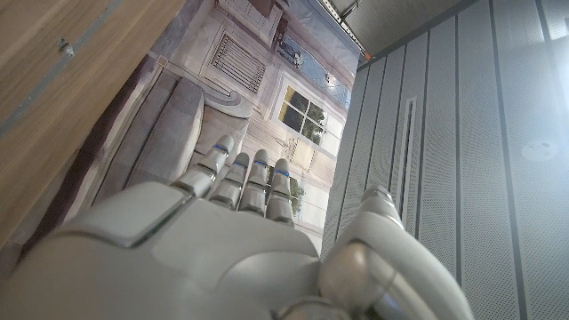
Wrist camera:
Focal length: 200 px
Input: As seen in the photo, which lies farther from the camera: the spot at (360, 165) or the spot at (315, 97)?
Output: the spot at (360, 165)
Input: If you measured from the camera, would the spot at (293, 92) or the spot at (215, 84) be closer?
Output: the spot at (215, 84)
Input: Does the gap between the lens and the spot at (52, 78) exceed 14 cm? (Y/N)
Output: Y
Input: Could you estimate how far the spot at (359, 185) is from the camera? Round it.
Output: approximately 167 cm
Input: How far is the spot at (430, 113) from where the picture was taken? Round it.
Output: approximately 149 cm
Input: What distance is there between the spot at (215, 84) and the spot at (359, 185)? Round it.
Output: approximately 139 cm
